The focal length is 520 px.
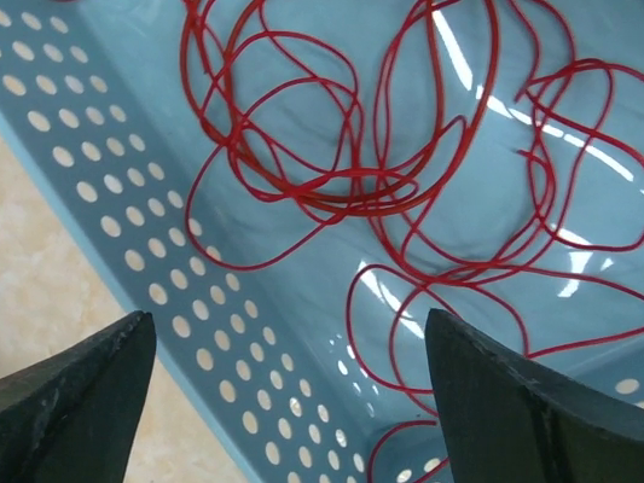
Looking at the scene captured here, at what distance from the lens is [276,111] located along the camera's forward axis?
232 millimetres

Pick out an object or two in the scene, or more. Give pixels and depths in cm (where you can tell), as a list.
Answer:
- pale blue perforated basket (155, 196): 21.8 cm
- cables (379, 178)

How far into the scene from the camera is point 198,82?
0.234 metres

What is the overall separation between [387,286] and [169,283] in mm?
99

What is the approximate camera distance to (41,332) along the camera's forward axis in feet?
0.969

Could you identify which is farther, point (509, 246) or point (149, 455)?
point (149, 455)

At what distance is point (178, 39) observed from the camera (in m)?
0.232

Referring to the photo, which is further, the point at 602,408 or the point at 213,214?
the point at 213,214

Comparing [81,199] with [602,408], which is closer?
[602,408]

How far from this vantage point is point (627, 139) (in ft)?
0.680

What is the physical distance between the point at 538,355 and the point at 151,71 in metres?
0.218

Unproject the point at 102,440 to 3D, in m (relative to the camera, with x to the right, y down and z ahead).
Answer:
(-0.046, 0.041, 0.106)

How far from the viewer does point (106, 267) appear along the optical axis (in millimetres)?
175

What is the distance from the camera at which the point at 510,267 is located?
22.8cm

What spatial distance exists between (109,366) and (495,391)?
3.11 inches

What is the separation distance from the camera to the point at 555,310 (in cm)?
23.0

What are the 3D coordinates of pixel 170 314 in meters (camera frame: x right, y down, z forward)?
(-0.056, 0.027, 0.189)

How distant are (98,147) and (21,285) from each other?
13.6 centimetres
